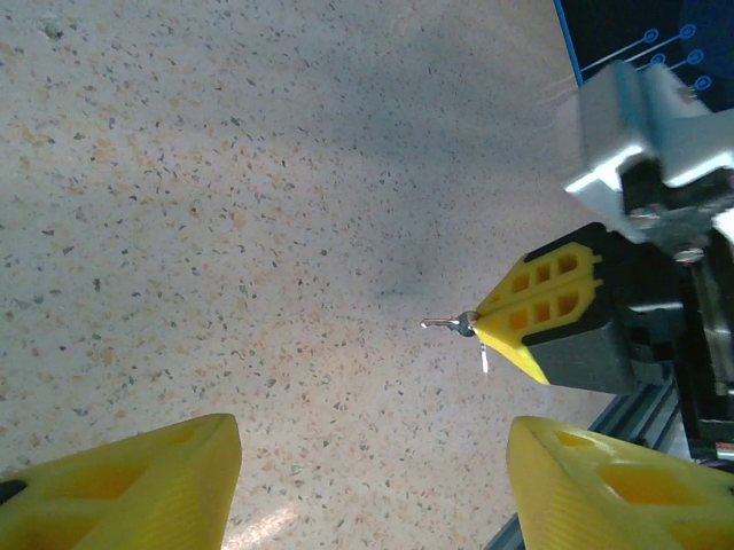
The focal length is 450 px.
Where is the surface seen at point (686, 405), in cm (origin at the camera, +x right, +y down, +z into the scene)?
(11.6, 4.8, 16.1)

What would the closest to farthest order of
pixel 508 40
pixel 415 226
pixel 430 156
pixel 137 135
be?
pixel 137 135 → pixel 415 226 → pixel 430 156 → pixel 508 40

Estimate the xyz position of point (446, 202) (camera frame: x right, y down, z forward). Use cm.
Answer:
(5.7, -5.2, 31.9)

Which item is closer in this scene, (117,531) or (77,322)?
(117,531)

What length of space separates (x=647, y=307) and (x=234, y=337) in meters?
0.154

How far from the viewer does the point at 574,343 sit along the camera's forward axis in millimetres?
169

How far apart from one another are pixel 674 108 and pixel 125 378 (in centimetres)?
18.4

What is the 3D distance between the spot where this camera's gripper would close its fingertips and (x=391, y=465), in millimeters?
149

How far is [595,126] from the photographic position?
12.2 cm

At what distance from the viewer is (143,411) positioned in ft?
0.503

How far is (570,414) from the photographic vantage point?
15.17 inches

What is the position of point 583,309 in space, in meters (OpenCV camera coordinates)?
(0.081, 0.013, 0.167)

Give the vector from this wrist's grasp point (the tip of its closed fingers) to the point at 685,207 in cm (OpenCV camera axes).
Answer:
(7.8, -5.1, 1.8)

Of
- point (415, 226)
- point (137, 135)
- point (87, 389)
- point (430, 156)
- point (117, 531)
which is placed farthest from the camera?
point (430, 156)

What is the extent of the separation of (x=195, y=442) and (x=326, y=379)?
0.448 ft

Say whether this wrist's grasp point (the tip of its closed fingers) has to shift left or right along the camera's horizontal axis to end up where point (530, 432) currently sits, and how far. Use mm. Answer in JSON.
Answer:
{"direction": "right", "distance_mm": 29}

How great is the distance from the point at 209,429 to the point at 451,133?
31.1 centimetres

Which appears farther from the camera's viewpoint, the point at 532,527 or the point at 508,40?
the point at 508,40

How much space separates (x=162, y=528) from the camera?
6.3cm

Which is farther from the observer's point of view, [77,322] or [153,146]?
[153,146]

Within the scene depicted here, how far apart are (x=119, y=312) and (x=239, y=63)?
0.132 meters

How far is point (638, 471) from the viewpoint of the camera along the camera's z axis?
0.070 metres

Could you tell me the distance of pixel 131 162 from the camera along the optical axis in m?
0.169

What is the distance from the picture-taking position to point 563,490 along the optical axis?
0.068 metres

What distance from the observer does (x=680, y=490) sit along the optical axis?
6.4cm

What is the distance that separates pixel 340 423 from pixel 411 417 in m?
0.052

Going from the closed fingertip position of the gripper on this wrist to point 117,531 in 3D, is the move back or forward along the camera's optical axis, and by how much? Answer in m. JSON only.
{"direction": "back", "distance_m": 0.039}
